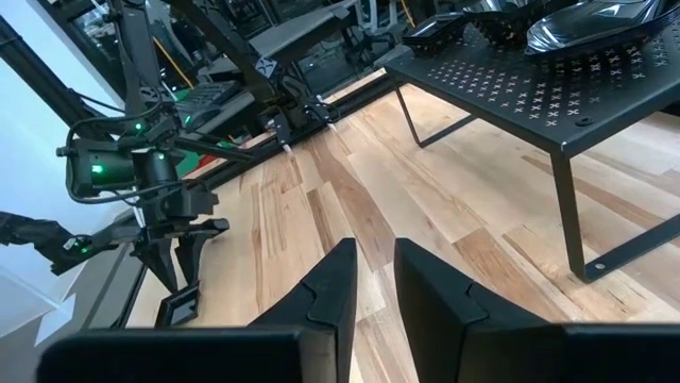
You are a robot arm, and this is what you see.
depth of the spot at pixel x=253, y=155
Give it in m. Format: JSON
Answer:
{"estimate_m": 0.758}
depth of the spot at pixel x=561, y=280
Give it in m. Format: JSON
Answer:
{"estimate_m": 0.280}
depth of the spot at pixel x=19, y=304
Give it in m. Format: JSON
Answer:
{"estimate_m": 2.575}
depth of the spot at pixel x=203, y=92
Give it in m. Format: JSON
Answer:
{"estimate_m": 1.273}
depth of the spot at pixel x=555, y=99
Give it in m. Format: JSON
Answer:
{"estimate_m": 0.238}
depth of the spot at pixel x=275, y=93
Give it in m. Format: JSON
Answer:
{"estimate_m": 0.684}
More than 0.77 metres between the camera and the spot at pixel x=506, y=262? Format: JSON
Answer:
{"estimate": false}
